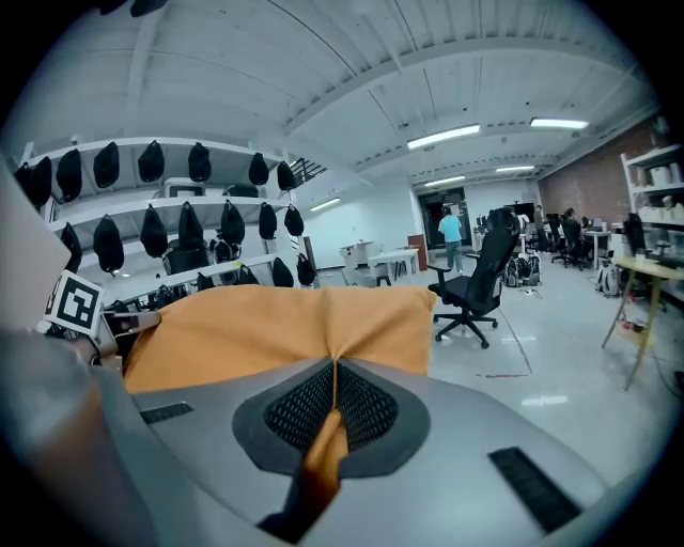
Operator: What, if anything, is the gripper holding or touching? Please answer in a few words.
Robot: An orange piece of fabric-like material
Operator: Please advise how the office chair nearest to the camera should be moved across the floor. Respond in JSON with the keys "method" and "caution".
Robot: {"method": "Push it gently by the backrest so that it rolls on its casters", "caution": "Move slowly to avoid tipping it or striking nearby furniture"}
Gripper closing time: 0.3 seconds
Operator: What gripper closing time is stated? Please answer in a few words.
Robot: 0.3 seconds
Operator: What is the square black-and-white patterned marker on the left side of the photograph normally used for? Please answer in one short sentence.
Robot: It is normally used to help a camera system identify an object and track its position and orientation.
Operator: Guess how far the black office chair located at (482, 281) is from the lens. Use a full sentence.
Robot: In this image, the depth of the black office chair located at (482, 281) is roughly 0.93 meters.
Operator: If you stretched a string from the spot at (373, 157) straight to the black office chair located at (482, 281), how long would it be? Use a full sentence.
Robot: The distance from the spot at (373, 157) to the black office chair located at (482, 281) is 3.40 meters.
